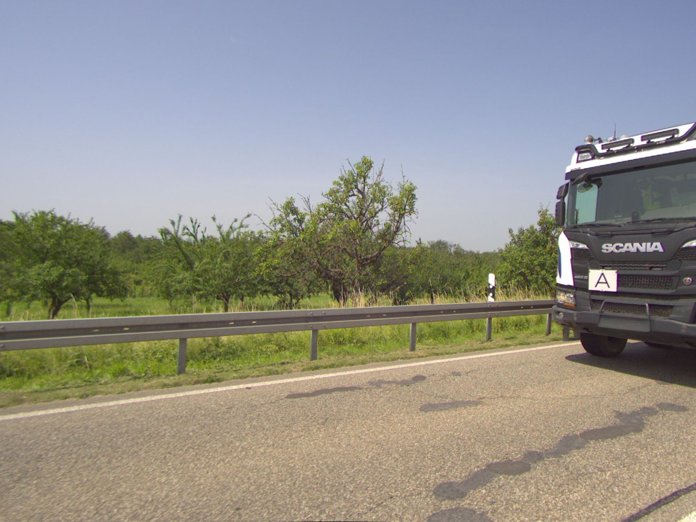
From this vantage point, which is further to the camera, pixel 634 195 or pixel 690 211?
pixel 634 195

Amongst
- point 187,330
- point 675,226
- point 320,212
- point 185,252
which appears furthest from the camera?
point 185,252

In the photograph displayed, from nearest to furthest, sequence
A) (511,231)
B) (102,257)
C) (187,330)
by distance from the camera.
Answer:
(187,330) < (102,257) < (511,231)

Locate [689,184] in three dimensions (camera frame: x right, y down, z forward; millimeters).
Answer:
(5947, -1287, 7610)

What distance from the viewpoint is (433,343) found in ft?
27.2

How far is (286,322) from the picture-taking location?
6.39m

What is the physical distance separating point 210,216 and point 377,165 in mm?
12172

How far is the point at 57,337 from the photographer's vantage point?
4891 millimetres

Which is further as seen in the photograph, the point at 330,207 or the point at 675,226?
the point at 330,207

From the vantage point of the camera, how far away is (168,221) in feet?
73.7

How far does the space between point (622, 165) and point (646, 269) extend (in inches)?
65.2

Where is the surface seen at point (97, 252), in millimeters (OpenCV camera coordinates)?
(-11116, -343, 18764)

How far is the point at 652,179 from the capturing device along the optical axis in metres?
8.23

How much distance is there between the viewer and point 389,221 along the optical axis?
12590 mm

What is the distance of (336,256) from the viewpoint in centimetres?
1275

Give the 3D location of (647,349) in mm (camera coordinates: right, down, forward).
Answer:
(5395, 1529, 7850)

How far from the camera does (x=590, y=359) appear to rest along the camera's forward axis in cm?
683

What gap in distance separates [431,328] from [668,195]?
5116mm

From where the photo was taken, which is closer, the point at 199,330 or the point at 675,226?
the point at 199,330

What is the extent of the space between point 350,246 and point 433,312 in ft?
15.5

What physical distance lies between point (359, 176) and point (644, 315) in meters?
8.47

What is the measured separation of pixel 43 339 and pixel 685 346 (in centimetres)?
1038

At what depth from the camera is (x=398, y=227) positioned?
12.6 metres
